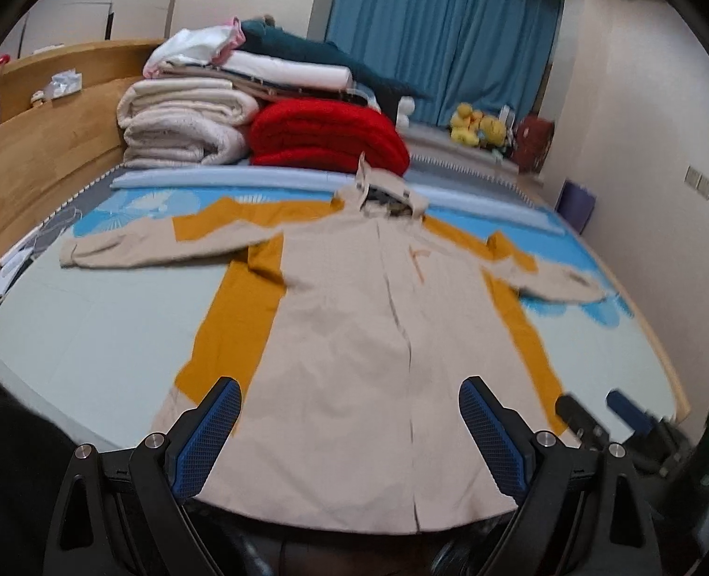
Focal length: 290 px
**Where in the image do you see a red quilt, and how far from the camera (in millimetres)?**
(324, 139), 871 mm

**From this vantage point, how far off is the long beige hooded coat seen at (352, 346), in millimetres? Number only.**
378

